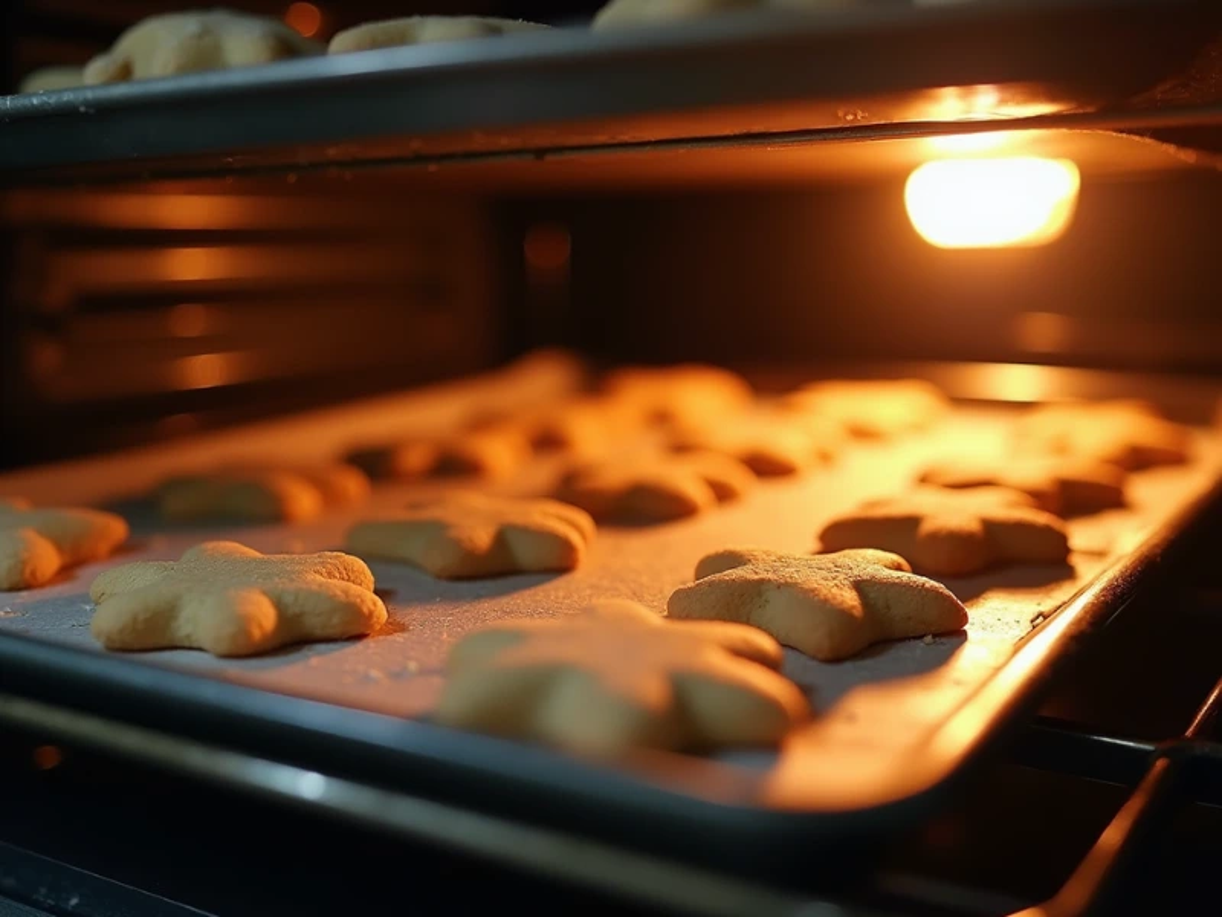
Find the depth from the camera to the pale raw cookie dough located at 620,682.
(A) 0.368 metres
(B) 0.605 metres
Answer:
(A) 0.368 metres
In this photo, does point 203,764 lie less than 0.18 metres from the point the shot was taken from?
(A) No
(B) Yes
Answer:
(A) No
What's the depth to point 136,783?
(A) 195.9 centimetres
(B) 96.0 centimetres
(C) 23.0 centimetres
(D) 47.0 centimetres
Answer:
(D) 47.0 centimetres
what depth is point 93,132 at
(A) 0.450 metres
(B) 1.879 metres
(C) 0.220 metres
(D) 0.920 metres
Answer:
(A) 0.450 metres
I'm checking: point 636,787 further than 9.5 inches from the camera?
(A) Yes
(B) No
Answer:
(A) Yes
